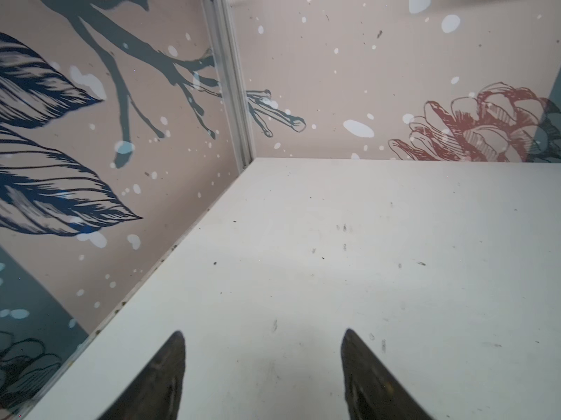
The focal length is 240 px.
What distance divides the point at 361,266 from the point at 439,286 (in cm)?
7.6

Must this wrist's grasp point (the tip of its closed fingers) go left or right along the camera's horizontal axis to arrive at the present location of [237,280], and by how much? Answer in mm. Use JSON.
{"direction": "left", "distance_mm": 45}

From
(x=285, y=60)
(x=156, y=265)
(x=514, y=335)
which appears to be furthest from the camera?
(x=285, y=60)

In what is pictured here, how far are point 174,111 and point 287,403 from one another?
0.419 m

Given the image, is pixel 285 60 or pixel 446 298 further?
pixel 285 60

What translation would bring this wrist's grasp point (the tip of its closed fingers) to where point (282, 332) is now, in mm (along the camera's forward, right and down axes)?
(142, 9, 64)

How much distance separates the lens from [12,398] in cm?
23.3

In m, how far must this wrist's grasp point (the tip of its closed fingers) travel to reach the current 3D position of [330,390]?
0.142

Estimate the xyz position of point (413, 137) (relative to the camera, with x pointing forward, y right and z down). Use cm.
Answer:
(49.2, 26.1, -13.6)

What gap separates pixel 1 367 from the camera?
0.223 m

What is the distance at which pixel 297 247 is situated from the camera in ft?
1.070

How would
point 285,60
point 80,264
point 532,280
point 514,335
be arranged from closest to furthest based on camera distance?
point 514,335 → point 532,280 → point 80,264 → point 285,60

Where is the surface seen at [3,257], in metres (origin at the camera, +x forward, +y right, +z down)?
(0.217, -0.280, 0.045)

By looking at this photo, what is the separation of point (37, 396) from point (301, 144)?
0.572m

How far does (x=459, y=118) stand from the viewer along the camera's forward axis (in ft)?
1.491

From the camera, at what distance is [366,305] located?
25.1 cm

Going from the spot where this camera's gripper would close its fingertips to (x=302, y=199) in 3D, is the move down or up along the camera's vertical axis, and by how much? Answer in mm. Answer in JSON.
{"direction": "up", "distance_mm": 66}

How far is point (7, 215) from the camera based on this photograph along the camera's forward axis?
0.217 metres

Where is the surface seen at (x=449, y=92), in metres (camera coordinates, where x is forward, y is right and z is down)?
(0.440, 0.295, -0.194)

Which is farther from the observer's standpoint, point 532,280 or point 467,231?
point 467,231

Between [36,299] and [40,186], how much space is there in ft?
0.389

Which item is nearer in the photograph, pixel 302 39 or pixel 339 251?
pixel 339 251

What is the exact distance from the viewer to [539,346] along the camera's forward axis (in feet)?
0.690

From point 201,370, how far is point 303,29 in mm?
530

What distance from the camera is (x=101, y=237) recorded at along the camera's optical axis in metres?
0.305

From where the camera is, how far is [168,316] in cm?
26.0

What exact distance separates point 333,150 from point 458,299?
37.6 cm
